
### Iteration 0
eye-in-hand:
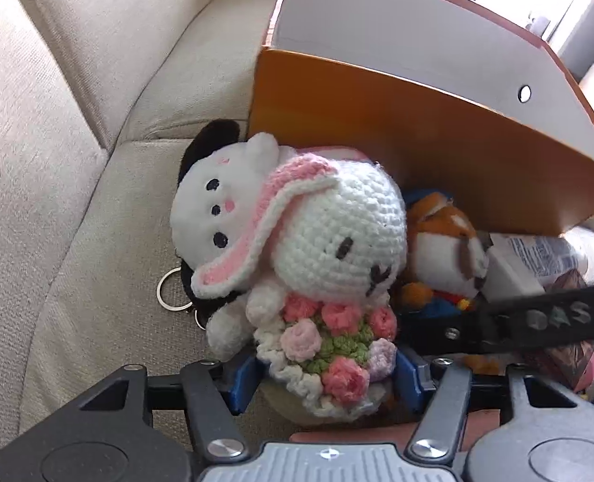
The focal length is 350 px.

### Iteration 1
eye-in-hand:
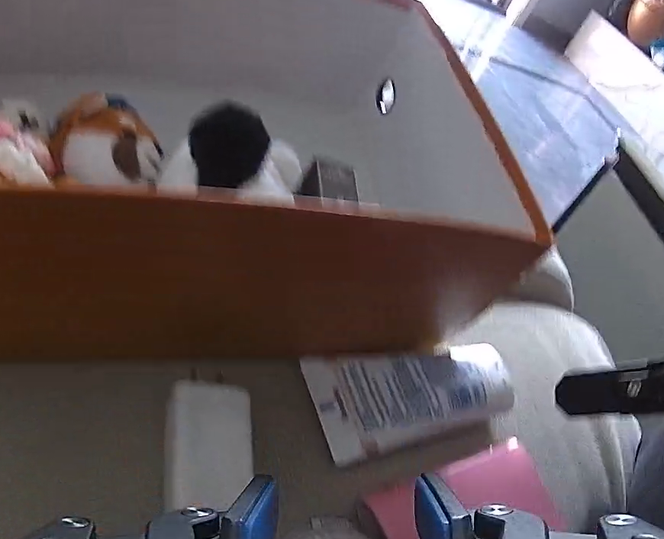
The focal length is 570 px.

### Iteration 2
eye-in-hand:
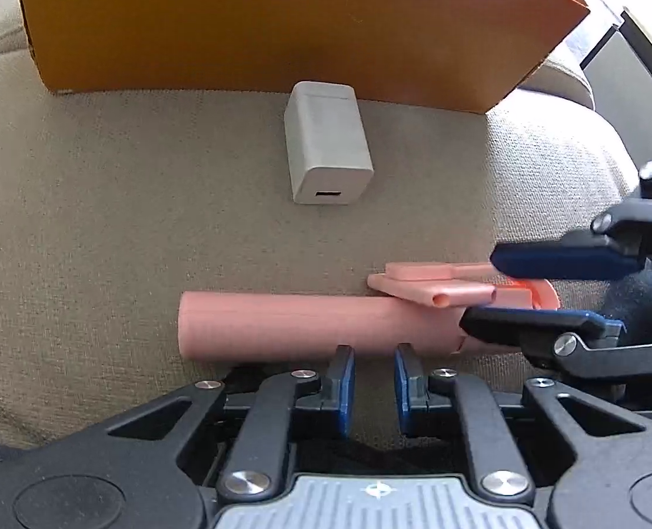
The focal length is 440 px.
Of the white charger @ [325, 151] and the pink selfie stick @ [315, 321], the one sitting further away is the white charger.
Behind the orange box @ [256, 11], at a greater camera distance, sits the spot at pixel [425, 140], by three inches.
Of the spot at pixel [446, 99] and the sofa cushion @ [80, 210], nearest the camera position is the sofa cushion @ [80, 210].
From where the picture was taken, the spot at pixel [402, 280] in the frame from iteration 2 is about seven inches away.
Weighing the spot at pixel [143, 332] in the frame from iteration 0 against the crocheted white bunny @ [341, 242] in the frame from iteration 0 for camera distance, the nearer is the crocheted white bunny @ [341, 242] in the frame from iteration 0.
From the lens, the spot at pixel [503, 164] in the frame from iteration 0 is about seven inches away.
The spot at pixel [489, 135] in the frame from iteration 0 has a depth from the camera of six inches.
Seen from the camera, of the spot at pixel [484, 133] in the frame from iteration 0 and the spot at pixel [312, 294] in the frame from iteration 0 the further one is the spot at pixel [484, 133] in the frame from iteration 0.
